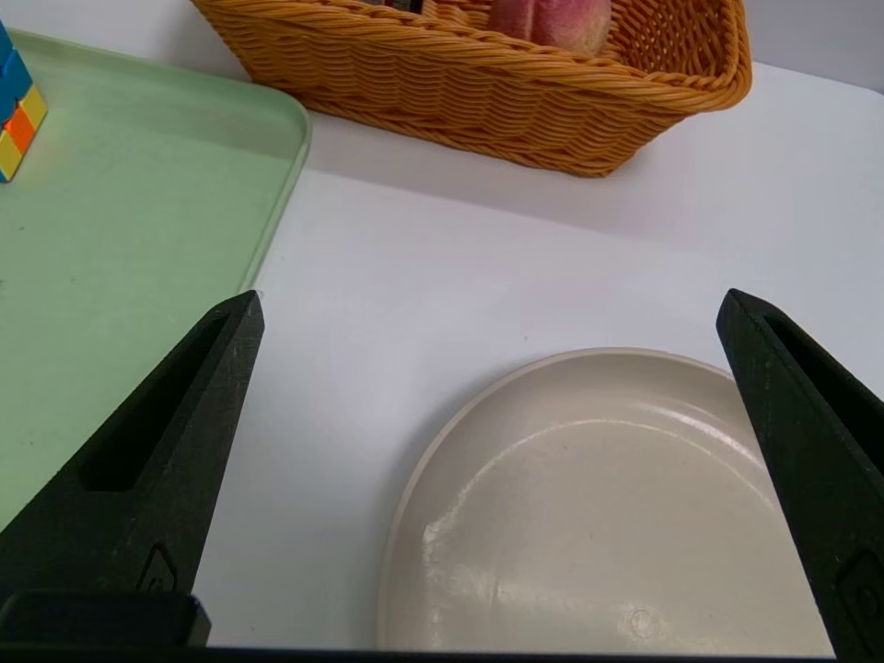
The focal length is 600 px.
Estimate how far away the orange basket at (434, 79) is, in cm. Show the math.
True span ≈ 25.2 cm
Edge pixels: (276, 87), (749, 87)
Apparent span = 749 - 276 = 473 px
Depth = focal length × true span / apparent span = 600 × 25.2 / 473 = 32.0 cm
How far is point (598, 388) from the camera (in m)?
0.26
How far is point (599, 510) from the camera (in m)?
0.25
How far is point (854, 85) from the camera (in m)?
0.46
